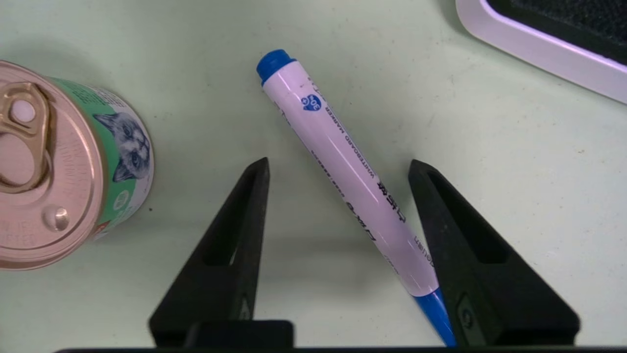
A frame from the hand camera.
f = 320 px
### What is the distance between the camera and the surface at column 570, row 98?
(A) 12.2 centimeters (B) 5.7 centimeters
A

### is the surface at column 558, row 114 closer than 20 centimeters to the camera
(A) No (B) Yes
B

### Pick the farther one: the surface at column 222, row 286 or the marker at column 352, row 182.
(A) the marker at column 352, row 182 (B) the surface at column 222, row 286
A

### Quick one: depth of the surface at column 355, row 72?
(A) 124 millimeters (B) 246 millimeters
A

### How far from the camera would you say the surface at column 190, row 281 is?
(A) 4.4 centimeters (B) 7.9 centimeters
B

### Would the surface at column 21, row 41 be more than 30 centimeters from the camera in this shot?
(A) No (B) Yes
A

